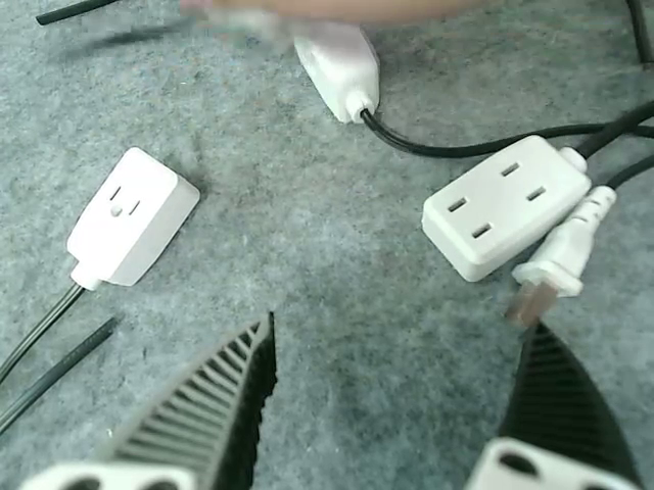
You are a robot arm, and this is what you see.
- need distance the single-socket white outlet at (134, 216) to the spot at pixel (257, 150)
Use millimeters. A rough figure will do. Spell it out.
- fifty-one millimetres
- Range to the spot at pixel (140, 33)? Use millimeters. A rough figure will do. Spell it out.
- two hundred eight millimetres
- Estimate the distance from the camera to the single-socket white outlet at (134, 216). Use millimeters. A rough figure will do. Spell it out.
- one hundred sixty millimetres
- How far away from the viewer does the spot at pixel (568, 162) sit? Use millimeters. A rough figure will do. Spell it out.
- one hundred thirty-five millimetres
- Which is further off, the spot at pixel (257, 150) or the spot at pixel (594, 106)?
- the spot at pixel (257, 150)
- What's the range from the camera to the spot at pixel (328, 297)? Use millimeters. A rough figure will do. Spell it out.
- one hundred fifty-four millimetres
- For this image, determine the depth of the spot at pixel (612, 82). Use millimeters. A rough figure will do. Spell it out.
- one hundred fifty-three millimetres
- How far do you reckon the spot at pixel (612, 82) is from the spot at pixel (301, 359)? Use millimeters. A rough figure will do. Spell it out.
- one hundred thirty-eight millimetres
